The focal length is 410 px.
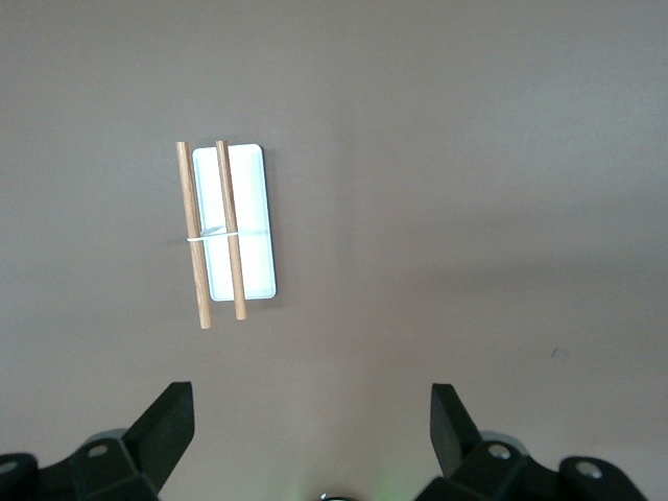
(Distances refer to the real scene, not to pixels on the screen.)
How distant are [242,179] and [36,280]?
39.4 cm

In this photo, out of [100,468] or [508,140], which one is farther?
[508,140]

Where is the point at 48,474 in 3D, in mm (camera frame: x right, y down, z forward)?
(-74, 56, 103)

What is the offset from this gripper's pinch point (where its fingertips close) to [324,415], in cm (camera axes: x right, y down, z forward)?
(-1.2, 21.5, 53.0)

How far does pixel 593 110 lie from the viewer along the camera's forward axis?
596 mm

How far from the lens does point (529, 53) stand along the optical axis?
586 millimetres

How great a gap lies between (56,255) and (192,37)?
1.355 ft

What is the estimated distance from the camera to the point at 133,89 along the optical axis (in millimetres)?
613

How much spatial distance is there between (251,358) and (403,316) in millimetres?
264

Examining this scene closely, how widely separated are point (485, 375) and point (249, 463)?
17.31 inches

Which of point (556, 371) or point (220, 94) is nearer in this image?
point (220, 94)

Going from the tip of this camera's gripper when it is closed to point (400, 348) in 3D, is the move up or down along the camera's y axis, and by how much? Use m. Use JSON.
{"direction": "down", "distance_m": 0.092}

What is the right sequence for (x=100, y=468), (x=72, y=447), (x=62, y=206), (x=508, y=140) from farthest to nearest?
1. (x=72, y=447)
2. (x=62, y=206)
3. (x=508, y=140)
4. (x=100, y=468)

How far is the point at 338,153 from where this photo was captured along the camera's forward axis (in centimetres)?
61.9

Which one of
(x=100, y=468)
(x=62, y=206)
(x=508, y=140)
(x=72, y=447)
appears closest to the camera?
(x=100, y=468)

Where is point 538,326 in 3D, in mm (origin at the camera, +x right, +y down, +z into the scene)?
(327, 116, 655)

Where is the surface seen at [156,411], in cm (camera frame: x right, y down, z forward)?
(-5.7, 4.9, 12.6)

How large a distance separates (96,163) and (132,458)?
647 mm

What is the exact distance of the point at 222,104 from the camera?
61.2cm

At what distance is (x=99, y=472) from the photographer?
97 millimetres

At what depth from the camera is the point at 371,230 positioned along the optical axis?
2.090ft

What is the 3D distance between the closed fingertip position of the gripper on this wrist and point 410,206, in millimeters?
500

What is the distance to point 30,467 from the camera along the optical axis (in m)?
0.10

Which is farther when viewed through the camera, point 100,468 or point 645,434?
point 645,434

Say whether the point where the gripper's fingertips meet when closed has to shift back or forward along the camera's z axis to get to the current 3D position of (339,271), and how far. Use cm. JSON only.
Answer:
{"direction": "forward", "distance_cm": 48.6}

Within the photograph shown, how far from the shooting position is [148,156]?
0.63 meters

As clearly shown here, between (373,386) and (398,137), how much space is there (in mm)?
408
